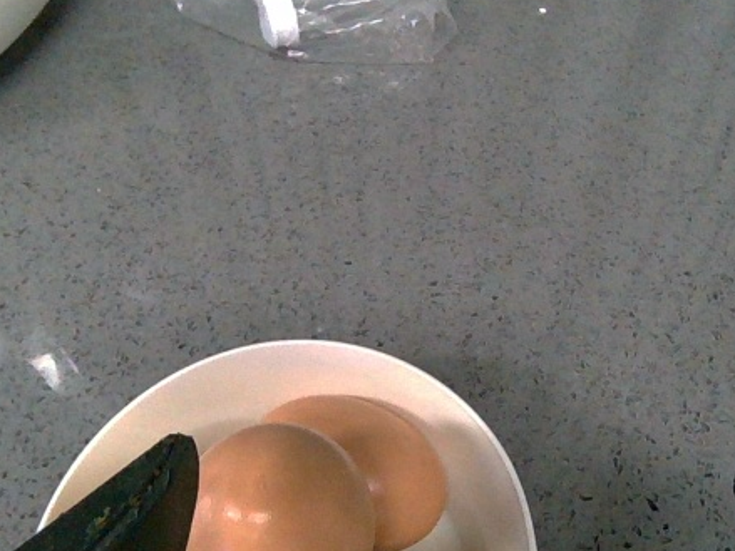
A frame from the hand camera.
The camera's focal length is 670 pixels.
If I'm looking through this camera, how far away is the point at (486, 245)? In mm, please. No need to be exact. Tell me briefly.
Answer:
The distance from the camera to the point at (486, 245) is 279 mm.
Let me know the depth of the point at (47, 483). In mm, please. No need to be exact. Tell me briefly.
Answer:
The camera is separated from the point at (47, 483) by 213 mm.
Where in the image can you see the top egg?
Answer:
(278, 526)
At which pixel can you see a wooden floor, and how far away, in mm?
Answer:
This photo doesn't show any wooden floor.
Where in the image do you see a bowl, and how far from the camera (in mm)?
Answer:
(498, 484), 163 mm
